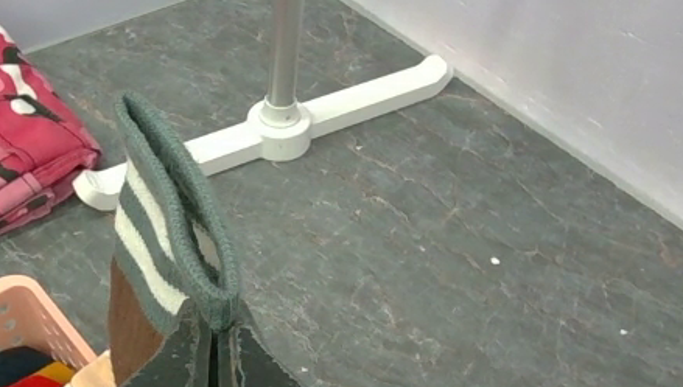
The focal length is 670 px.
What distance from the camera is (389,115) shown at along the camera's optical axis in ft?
2.157

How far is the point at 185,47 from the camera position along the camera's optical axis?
70.8 cm

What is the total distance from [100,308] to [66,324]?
110 mm

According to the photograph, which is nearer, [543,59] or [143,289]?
[143,289]

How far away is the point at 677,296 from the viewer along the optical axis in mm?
539

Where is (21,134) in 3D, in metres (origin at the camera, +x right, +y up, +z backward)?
(-0.268, 0.051, -0.531)

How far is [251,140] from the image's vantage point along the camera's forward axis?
580 millimetres

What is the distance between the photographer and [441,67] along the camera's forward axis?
68.1cm

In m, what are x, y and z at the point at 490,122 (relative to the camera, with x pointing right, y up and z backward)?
(0.135, 0.065, -0.665)

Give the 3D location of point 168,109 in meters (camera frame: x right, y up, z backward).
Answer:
(-0.165, 0.080, -0.630)

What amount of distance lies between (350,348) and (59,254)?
0.233 meters

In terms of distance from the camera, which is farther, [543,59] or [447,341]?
[543,59]

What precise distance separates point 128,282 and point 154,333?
0.068 ft

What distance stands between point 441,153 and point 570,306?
0.178 meters

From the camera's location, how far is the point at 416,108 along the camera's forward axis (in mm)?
670

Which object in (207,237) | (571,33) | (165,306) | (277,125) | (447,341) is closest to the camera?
(207,237)

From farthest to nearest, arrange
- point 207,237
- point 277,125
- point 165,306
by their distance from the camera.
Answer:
point 277,125
point 165,306
point 207,237

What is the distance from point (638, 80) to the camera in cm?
60.6

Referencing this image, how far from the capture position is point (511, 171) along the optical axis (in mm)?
617

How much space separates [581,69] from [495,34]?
9.3 centimetres

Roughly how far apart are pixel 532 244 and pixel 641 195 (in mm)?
122

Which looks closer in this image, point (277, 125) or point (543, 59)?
point (277, 125)

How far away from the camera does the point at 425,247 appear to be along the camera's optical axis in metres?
0.542
